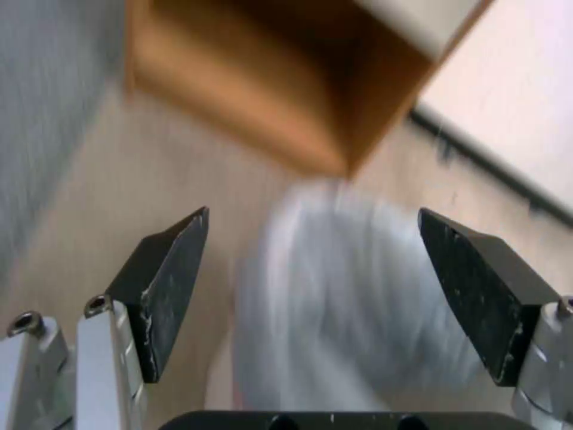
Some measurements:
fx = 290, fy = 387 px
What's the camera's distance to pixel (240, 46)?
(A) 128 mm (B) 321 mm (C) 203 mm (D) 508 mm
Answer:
D
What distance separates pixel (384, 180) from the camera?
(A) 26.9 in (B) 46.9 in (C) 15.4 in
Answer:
A
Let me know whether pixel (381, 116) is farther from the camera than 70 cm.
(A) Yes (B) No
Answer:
B
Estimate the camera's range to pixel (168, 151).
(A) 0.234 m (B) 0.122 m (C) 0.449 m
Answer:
C
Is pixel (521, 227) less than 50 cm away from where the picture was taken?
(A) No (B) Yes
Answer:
A
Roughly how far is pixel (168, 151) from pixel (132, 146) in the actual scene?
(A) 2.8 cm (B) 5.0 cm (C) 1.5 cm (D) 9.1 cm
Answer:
B
